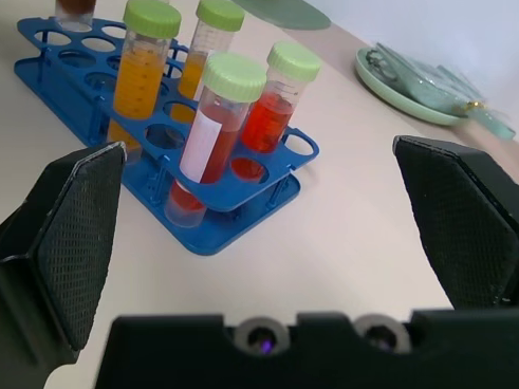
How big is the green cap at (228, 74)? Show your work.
True size ≈ 3.2 cm
Endpoints: (206, 65), (263, 89)
Apparent size = √((263 − 206)² + (89 − 65)²) = 62 px
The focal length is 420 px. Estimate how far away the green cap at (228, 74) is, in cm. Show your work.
Depth = focal length × true size ÷ apparent size = 420 × 3.2 ÷ 62 = 21.7 cm
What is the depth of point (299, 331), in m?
0.046
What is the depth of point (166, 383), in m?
0.042
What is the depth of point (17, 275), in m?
0.061
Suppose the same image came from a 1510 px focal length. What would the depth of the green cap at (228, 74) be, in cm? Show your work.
Depth = focal length × true size ÷ apparent size = 1510 × 3.2 ÷ 62 = 77.9 cm
